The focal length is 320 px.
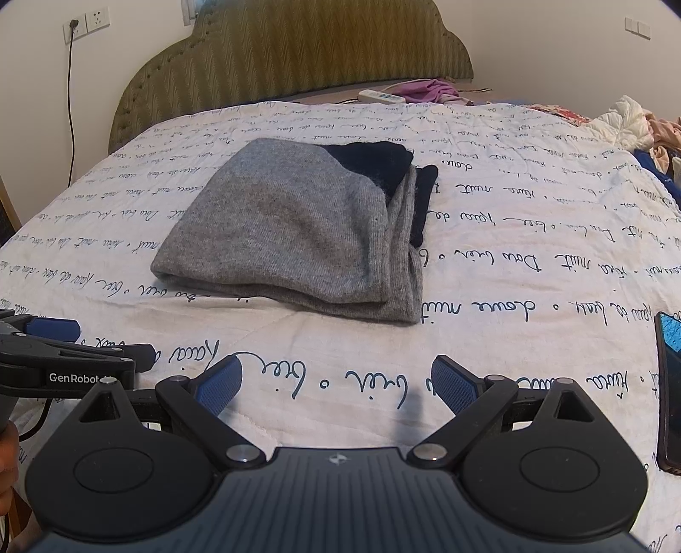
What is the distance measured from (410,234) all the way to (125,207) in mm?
389

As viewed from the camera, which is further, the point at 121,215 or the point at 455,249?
the point at 121,215

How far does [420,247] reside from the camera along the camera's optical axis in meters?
0.266

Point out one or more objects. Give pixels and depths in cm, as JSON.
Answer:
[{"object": "folded grey garment", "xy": [293, 230], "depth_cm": 24.4}, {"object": "bed", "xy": [511, 340], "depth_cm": 18.2}]

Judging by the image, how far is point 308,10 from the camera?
91.4cm

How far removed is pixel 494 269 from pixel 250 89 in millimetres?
1136

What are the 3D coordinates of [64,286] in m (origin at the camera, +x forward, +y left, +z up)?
(0.256, 0.298, -0.002)

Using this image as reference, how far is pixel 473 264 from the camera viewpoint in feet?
0.800

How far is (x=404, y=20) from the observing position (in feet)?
3.836

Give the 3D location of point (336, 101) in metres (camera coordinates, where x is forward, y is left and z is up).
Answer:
(0.972, -0.001, 0.626)

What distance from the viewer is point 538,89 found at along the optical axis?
4.536ft

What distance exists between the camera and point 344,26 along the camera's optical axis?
103.8cm

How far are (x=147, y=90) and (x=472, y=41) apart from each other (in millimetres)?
1980

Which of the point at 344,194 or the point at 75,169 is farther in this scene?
the point at 75,169

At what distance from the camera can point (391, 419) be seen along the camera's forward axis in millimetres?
156

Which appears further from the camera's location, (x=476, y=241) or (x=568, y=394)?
(x=476, y=241)

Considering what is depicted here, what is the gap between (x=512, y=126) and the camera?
1.791 ft

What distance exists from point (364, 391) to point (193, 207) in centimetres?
20.4
